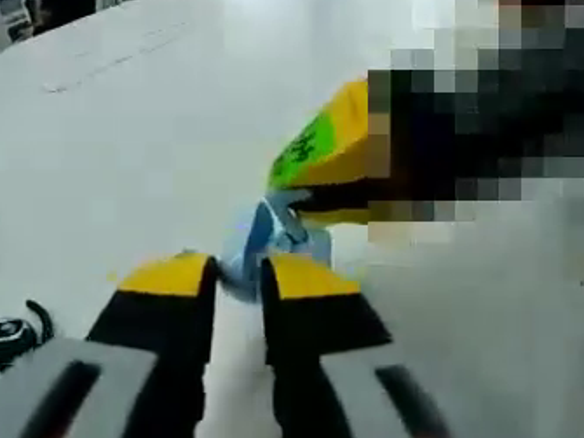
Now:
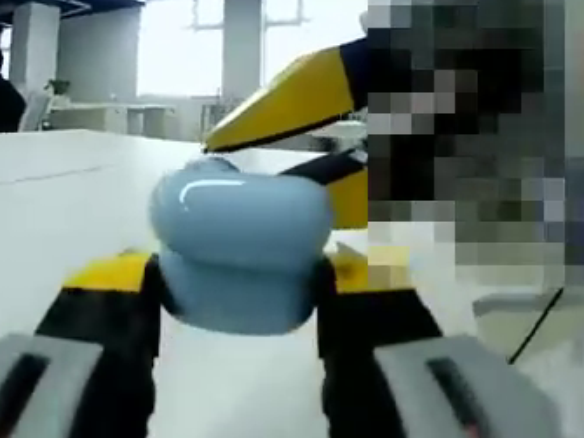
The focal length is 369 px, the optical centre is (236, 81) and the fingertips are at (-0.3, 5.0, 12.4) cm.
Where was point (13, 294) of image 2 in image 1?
[90, 223]
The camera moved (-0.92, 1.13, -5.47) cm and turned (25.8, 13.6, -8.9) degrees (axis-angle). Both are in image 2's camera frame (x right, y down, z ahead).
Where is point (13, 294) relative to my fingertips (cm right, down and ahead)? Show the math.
Same point in image 1: (90, 223)
Lens distortion: too large to triangulate
Estimated depth: about 18.6 cm
Right of the camera: about -15.2 cm
Down from the camera: about 14.5 cm
Offset = (right, down, depth) - fingertips = (-15.2, 14.5, 18.6) - (-0.3, 5.0, 12.4) = (-14.9, 9.5, 6.2) cm
If I closed now, would that point be between the fingertips? no
